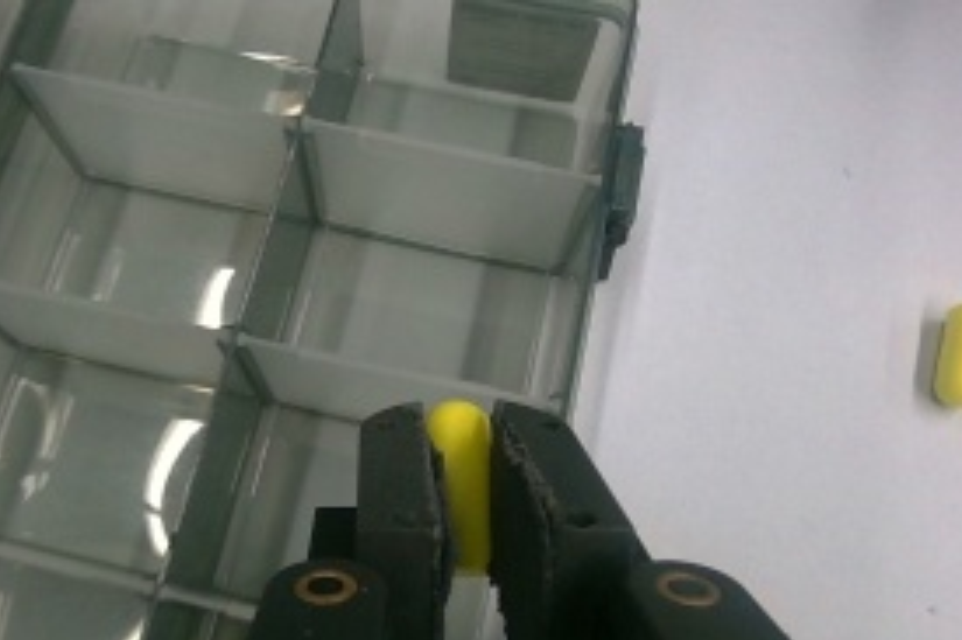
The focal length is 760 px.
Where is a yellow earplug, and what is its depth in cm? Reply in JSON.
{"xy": [456, 459], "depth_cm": 9.3}
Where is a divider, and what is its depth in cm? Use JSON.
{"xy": [159, 131], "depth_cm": 17.1}
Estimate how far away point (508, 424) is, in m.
0.093
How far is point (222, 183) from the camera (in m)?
0.187
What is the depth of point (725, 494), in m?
0.181
